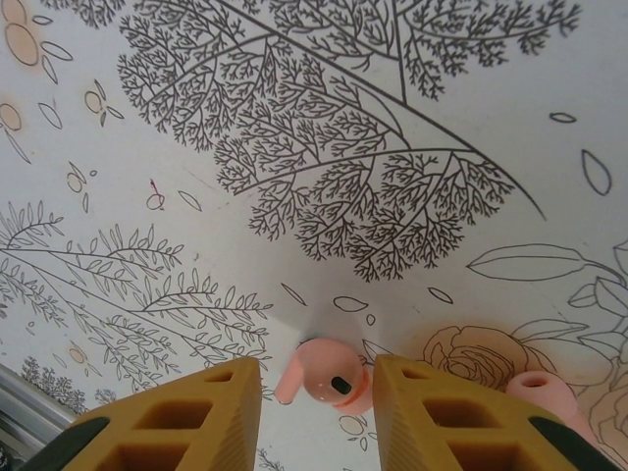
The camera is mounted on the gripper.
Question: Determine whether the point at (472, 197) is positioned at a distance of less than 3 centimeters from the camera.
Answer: no

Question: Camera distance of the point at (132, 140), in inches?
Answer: Estimated at 3.9 inches.

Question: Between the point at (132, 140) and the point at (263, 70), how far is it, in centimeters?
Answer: They're about 4.3 centimeters apart.

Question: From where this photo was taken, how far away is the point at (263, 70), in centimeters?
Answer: Approximately 8.0 centimeters.

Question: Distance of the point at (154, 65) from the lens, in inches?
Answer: Around 3.5 inches.

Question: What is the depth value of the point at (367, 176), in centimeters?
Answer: Approximately 8.1 centimeters.

